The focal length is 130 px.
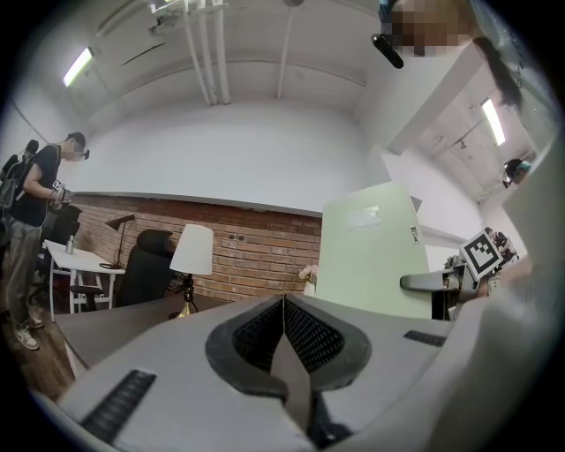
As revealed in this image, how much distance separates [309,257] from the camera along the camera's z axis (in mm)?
949

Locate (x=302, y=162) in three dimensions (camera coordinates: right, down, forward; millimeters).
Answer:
(162, -537, 1036)

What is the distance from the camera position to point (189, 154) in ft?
3.104

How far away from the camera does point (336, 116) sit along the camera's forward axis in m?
1.384

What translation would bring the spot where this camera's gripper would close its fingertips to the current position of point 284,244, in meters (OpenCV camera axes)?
(0.005, 0.074, 0.845)

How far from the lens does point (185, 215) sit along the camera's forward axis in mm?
924

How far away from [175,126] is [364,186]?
2100 millimetres

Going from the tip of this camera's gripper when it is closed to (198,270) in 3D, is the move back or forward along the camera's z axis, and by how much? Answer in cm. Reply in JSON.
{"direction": "forward", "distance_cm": 29.6}

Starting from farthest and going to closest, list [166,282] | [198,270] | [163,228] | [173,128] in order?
[173,128] → [163,228] → [166,282] → [198,270]

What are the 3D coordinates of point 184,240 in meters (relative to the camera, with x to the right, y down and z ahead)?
(-0.357, 0.048, 0.416)

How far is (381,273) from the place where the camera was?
0.739ft

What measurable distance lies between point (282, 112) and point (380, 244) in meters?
1.703

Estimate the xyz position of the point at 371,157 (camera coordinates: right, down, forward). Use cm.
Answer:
(85.5, -67.8, 106.5)

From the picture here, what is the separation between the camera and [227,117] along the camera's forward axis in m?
1.135

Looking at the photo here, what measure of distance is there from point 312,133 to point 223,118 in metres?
0.957

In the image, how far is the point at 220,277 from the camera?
2.730 ft

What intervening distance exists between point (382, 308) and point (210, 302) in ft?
2.811

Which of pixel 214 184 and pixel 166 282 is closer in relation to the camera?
pixel 166 282

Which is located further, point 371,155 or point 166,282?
point 371,155

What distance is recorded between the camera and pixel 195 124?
42.29 inches

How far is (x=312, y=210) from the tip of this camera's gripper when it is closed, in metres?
0.852

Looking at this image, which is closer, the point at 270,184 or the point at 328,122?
the point at 270,184

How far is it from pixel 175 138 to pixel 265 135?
37.43 inches

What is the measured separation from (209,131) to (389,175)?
1663 mm

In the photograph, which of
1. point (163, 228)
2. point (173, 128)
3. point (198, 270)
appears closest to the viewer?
point (198, 270)

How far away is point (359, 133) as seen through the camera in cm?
132.6

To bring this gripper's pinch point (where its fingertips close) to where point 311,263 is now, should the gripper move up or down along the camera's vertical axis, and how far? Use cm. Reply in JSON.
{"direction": "down", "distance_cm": 21.0}
